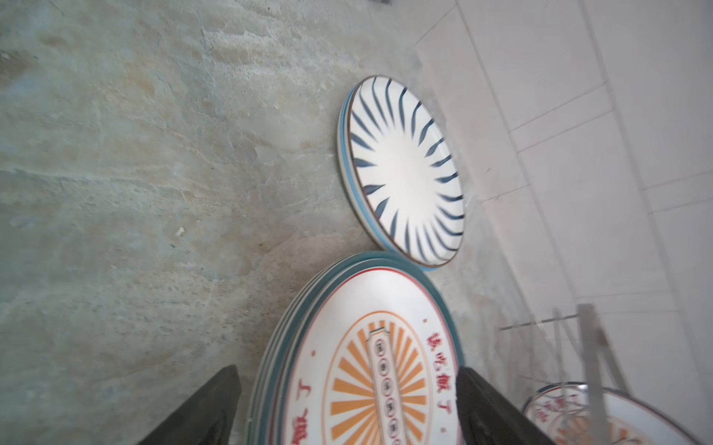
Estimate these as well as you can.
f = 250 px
Q1. Placing a thin print of this photo face up on a lightbox and looking down, which side would the dish rack @ <593, 338> appear on: left or right?
A1. Right

Q2. With columns numbered from the left edge, is the column shift that would bring the dish rack @ <593, 338> to the centre negative or positive?
A2. Negative

